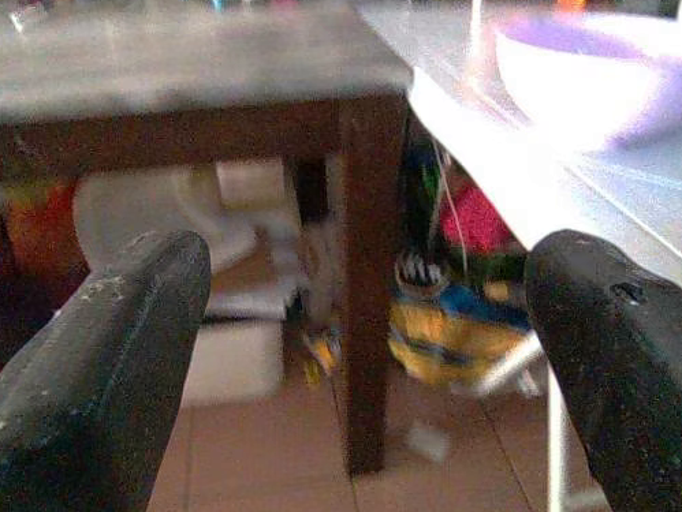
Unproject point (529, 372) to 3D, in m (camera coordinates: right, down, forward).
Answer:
(0.277, 0.170, 0.830)

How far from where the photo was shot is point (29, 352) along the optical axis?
64 millimetres

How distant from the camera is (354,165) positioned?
1.896ft

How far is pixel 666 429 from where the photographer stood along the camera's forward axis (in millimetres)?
63

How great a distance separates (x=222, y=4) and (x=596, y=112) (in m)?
0.63

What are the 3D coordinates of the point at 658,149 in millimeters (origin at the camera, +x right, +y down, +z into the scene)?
(201, -68, 351)

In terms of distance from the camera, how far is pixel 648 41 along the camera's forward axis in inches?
15.24

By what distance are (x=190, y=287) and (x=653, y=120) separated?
12.06 inches

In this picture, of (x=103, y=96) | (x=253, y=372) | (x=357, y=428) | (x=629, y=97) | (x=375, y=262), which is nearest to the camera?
(x=629, y=97)

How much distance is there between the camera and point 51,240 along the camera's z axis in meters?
1.07

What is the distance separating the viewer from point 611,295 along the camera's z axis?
75mm

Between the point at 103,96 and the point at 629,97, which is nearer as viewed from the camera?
the point at 629,97

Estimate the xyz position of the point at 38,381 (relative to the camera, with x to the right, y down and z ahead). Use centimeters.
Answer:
(-3.2, 1.3, 5.9)

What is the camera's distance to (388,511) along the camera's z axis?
909 mm

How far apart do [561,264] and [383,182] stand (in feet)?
1.68

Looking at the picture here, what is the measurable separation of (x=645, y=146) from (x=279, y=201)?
0.83 meters

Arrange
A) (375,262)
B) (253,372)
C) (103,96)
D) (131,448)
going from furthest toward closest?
(253,372)
(375,262)
(103,96)
(131,448)

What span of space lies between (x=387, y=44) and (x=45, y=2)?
55.9cm

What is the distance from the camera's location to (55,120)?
0.48m

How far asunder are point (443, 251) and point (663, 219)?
756mm

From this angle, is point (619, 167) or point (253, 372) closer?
point (619, 167)

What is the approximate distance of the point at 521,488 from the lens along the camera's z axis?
0.94 metres
